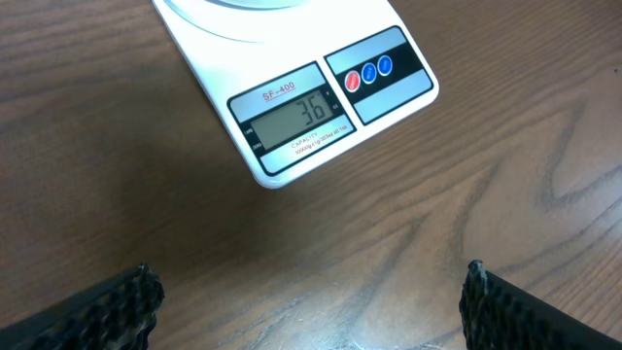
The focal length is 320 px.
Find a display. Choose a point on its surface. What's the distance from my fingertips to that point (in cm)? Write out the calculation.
Where the fingertips would meet: at (310, 287), depth ≈ 9.5 cm
Display: at (307, 111), depth ≈ 20.4 cm
Ahead = object depth − fingertip depth = 20.4 − 9.5 = 10.9 cm
Right of the fingertips ≈ -0.3 cm
Down from the fingertips ≈ -7.5 cm
Straight-line distance = √(ahead² + right² + down²) = √(10.9² + (-0.3)² + (-7.5)²) = 13.2 cm
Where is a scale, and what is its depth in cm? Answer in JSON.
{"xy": [312, 69], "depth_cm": 21.0}
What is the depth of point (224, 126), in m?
0.211
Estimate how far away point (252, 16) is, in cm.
20.0
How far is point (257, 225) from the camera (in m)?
0.196
